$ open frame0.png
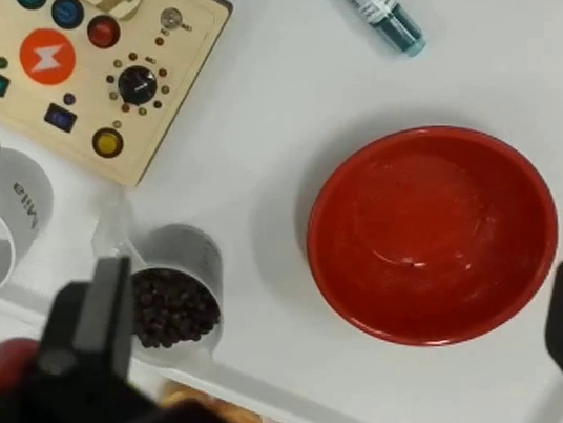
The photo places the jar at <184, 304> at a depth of 533 millimeters.
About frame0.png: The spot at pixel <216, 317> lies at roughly 538 millimeters from the camera.
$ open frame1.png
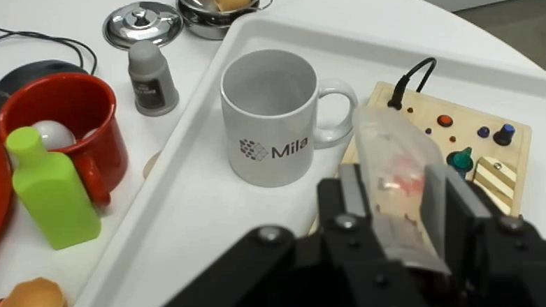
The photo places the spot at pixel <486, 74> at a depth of 539 millimeters.
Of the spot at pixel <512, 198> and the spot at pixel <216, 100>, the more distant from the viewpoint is the spot at pixel <216, 100>.
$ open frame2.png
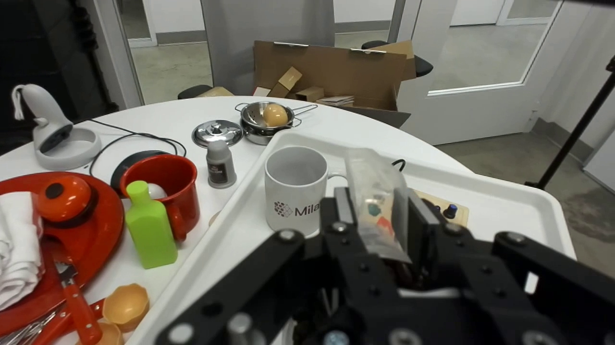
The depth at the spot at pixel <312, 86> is 1099 millimeters.
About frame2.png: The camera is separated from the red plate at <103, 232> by 469 millimeters.
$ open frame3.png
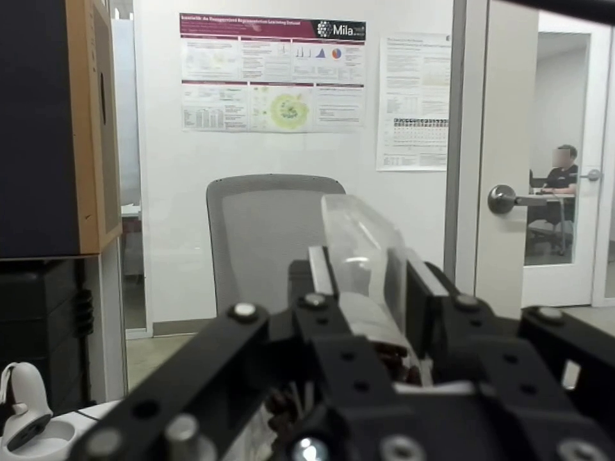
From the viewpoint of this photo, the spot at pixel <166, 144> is 2744 millimeters away.
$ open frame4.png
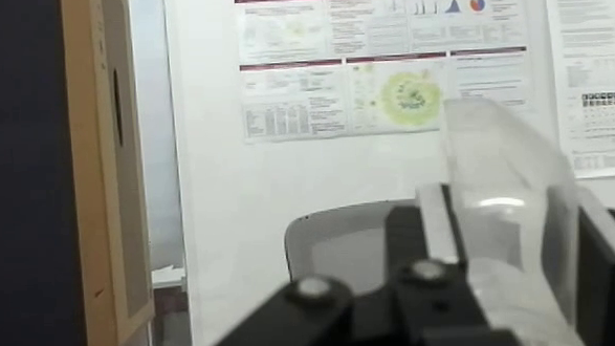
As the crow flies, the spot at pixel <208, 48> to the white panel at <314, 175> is 617 millimeters.
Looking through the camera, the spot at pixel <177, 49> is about 2839 millimeters away.
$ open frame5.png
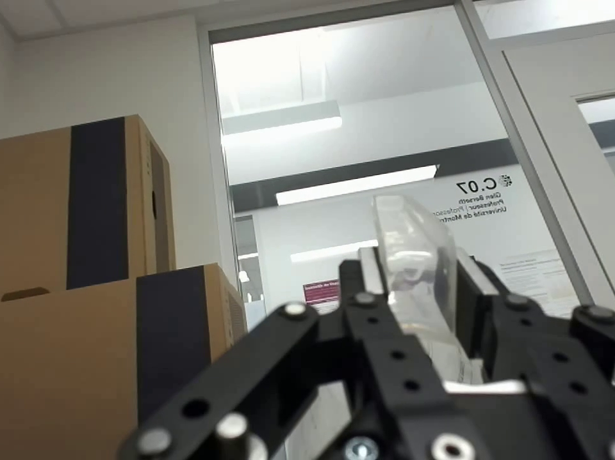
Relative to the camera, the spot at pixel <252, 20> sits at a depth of 2495 millimeters.
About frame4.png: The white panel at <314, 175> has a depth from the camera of 2936 millimeters.
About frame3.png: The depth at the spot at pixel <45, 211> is 928 millimeters.
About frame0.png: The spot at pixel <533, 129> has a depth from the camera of 563 millimeters.
